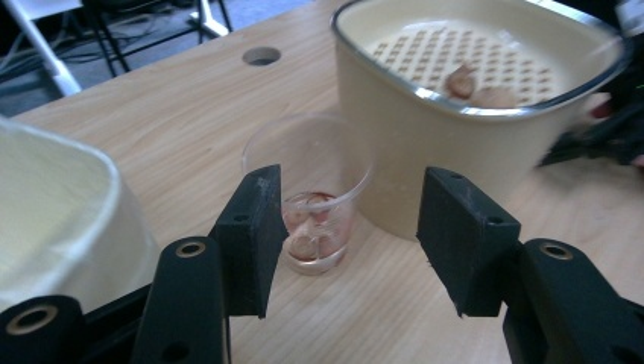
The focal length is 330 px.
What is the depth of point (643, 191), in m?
0.275
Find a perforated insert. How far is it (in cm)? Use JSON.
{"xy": [423, 53], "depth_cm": 22.3}
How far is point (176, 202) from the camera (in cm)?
27.3
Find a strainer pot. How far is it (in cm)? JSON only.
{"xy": [544, 52], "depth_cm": 21.5}
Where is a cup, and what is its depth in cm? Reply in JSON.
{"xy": [318, 149], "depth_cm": 30.7}
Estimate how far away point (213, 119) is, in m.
0.343
